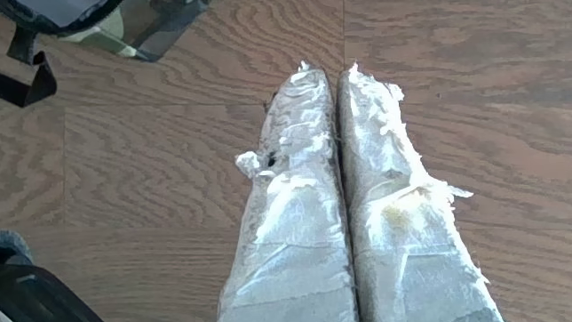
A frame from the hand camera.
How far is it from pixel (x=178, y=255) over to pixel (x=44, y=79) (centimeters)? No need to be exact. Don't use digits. Twenty-two centimetres.
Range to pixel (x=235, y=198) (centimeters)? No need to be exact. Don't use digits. Fifty-nine centimetres.
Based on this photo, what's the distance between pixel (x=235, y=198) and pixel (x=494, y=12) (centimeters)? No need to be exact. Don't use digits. Thirty-two centimetres.
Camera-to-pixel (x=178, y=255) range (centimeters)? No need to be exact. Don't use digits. Sixty centimetres.
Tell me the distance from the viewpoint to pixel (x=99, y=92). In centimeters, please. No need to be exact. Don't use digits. Sixty centimetres.
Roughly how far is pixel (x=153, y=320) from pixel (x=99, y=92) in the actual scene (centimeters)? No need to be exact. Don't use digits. Twenty-four centimetres.
